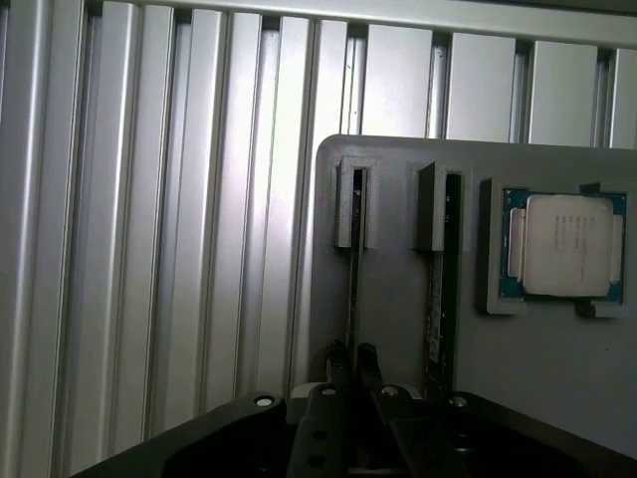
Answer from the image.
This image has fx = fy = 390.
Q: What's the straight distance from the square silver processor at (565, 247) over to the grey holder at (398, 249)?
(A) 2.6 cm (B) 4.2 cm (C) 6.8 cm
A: C
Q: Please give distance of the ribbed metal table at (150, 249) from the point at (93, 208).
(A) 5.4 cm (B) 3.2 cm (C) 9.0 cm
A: B
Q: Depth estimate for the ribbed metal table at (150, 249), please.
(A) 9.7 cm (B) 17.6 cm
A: B
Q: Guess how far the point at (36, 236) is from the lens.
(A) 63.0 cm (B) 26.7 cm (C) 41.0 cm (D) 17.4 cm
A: D
